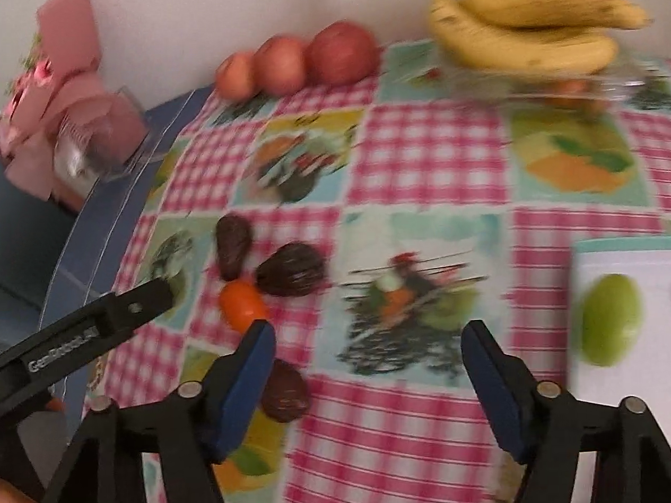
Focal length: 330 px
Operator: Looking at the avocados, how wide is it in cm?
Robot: 3.7 centimeters.
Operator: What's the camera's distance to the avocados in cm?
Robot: 20.7 centimeters.
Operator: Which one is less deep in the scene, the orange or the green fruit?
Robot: The green fruit.
